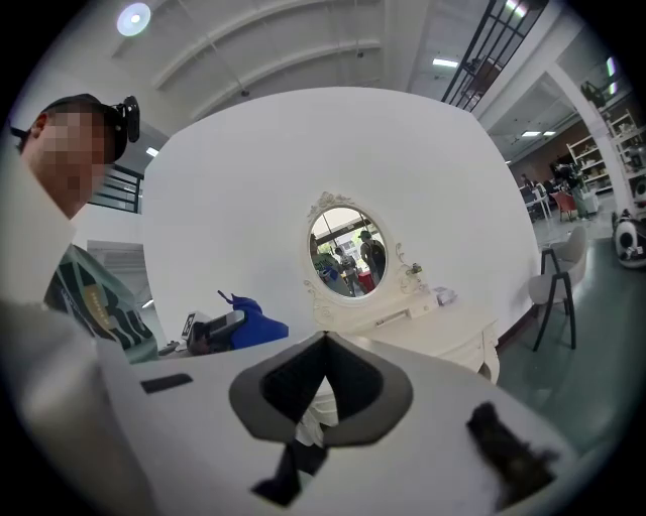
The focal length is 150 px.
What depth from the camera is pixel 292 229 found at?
0.86 m

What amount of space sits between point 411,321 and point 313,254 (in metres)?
0.66

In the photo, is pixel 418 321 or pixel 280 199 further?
pixel 280 199

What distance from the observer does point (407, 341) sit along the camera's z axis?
0.57 meters

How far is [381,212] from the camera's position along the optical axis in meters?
0.82

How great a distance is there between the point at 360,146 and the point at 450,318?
108.7 centimetres

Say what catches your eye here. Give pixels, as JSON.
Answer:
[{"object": "mirror", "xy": [347, 252]}, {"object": "cloth", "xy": [255, 326]}]

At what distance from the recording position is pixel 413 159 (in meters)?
0.81

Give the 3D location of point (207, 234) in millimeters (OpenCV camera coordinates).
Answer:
(-830, -169, 907)

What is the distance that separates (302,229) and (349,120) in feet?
2.81

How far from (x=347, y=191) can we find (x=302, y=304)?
2.323ft

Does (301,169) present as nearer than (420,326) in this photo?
No

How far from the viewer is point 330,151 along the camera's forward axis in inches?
33.49

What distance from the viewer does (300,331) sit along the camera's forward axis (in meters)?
0.86

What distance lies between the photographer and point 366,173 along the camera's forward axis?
0.83 metres

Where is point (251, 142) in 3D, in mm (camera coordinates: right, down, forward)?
(-539, -843, 889)

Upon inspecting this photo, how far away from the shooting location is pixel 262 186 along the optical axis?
2.882 ft
